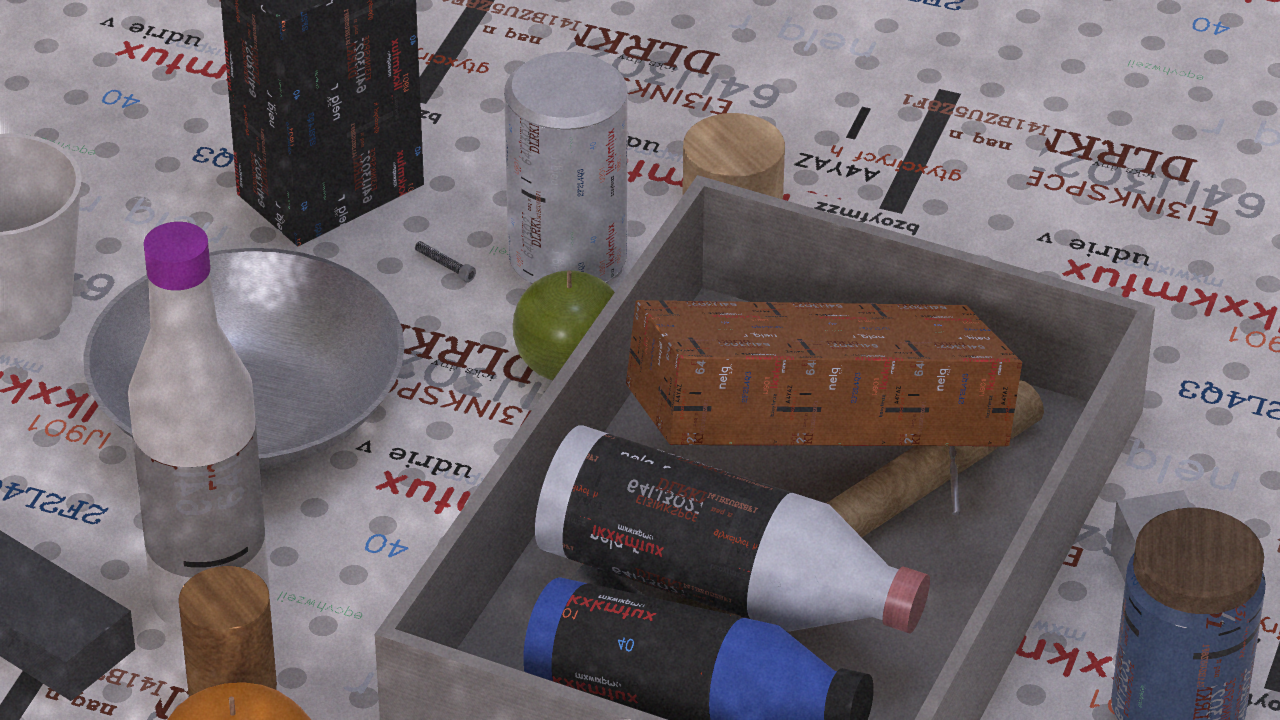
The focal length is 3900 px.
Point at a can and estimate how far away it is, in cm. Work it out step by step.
Pixel: (566, 166)
Opposite edges: (566, 52), (566, 270)
Span in the image = 270 − 52 = 218 px
Physical span ≈ 12.0 cm
Distance from the camera = focal length × physical span ÷ span in the image = 3900 × 12.0 ÷ 218 = 214.7 cm
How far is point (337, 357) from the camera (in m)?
2.090
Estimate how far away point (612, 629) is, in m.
1.851
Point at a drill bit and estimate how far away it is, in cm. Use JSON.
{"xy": [954, 482], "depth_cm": 199.6}
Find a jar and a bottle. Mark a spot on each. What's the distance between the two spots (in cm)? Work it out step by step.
Jar: at (1189, 619), depth ≈ 182.8 cm
Bottle: at (192, 428), depth ≈ 185.7 cm
Gap in the image plane ≈ 47.9 cm
Depth gap = 185.7 − 182.8 = 2.9 cm
Straight-line distance = √(gap in the image plane² + depth gap²) = √(47.9² + 2.9²) = 48.0 cm
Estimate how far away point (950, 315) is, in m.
2.023
